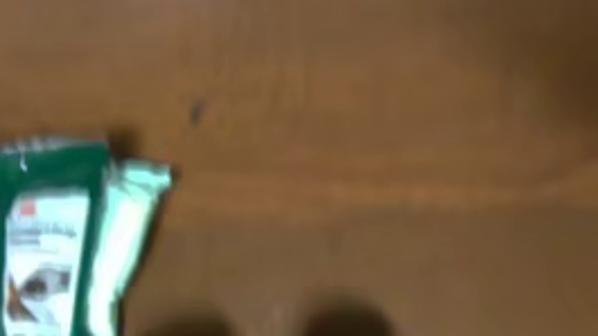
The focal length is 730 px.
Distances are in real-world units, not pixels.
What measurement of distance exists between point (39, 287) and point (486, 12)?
1.149 ft

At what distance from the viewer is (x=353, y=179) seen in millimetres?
495

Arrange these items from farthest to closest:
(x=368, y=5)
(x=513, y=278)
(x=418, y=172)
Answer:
(x=368, y=5), (x=418, y=172), (x=513, y=278)

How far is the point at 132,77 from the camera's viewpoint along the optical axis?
0.562 m

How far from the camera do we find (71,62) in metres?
0.579

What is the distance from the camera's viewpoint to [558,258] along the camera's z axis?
0.448 metres

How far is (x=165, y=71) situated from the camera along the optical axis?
557mm

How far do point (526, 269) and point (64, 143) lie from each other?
318 millimetres

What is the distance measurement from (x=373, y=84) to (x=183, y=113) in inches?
5.45

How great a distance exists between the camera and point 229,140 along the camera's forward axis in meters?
0.525

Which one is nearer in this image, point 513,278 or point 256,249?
point 513,278

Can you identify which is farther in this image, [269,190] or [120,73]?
[120,73]

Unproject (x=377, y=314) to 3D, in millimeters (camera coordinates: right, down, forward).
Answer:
(51, 94, 460)

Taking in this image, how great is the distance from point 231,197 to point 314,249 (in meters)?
0.071

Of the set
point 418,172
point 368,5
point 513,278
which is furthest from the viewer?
point 368,5

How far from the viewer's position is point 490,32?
1.667 feet

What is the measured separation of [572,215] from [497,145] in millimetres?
65

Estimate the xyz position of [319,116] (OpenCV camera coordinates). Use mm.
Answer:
(14, -35, 516)

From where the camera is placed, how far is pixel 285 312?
0.474 m

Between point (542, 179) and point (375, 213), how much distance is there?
108mm

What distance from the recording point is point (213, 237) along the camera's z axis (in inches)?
19.79

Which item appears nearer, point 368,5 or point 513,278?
point 513,278

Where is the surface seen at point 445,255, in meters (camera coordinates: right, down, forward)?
(0.094, 0.057, 0.464)
